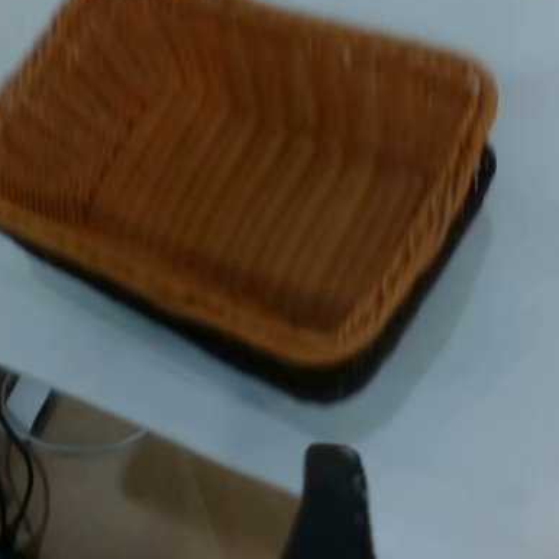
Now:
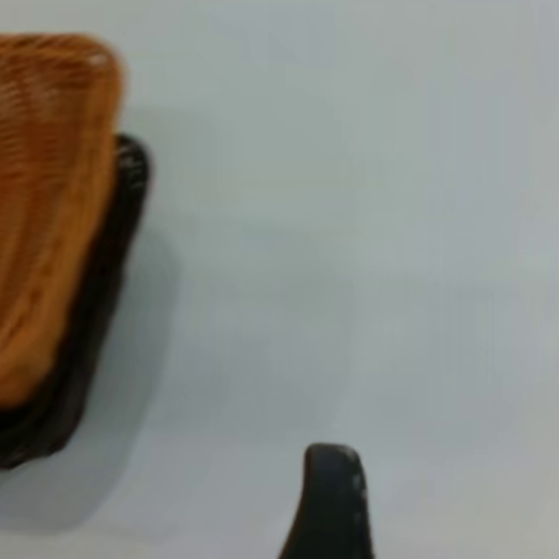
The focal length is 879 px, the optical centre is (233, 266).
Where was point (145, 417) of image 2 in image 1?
[433, 375]
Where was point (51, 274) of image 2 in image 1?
[398, 275]
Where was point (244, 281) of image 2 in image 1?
[555, 273]
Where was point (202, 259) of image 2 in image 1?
[519, 240]
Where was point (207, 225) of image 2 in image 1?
[533, 206]
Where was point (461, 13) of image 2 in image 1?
out of view
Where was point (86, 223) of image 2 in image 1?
[436, 231]
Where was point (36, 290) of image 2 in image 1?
[383, 286]
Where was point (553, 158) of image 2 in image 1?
out of view
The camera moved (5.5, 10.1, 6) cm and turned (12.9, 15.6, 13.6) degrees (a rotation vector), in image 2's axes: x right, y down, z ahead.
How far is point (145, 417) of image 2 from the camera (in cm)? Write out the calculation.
Match in image 1: (433, 375)
Lens distortion: small
Corrected for the turn = (433, 375) rotated by (-12.9, -15.6, -13.6) degrees = (240, 555)
Parallax in y = 555 − 417 = 138 px
Pixels from centre = 555 − 266 = 289 px
Depth = (focal length × move down − pixels from centre × move ahead) / parallax = (879 × 10.1 − 289 × 6) / 138 = (8877.9 − 1734) / 138 = 7143.9 / 138 = 51.8 cm
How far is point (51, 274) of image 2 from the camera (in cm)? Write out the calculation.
Match in image 1: (398, 275)
Lens distortion: small
Corrected for the turn = (398, 275) rotated by (-12.9, -15.6, -13.6) degrees = (180, 463)
Parallax in y = 463 − 274 = 189 px
Pixels from centre = 463 − 266 = 197 px
Depth = (focal length × move down − pixels from centre × move ahead) / parallax = (879 × 10.1 − 197 × 6) / 189 = (8877.9 − 1182) / 189 = 7695.9 / 189 = 40.7 cm
